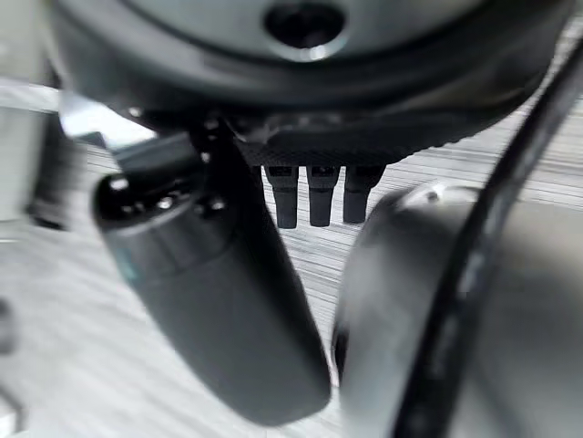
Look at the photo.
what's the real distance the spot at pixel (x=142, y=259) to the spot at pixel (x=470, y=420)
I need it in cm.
9.0 centimetres
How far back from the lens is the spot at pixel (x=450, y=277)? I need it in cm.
6.9 centimetres
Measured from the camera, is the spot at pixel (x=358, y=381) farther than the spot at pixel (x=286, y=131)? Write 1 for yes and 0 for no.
1
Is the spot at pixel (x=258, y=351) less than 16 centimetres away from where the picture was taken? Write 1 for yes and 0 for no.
1
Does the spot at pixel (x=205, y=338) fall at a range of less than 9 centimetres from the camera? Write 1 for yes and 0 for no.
1
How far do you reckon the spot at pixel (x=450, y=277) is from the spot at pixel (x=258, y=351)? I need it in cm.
5.3 centimetres
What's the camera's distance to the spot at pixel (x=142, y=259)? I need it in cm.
6.0 centimetres
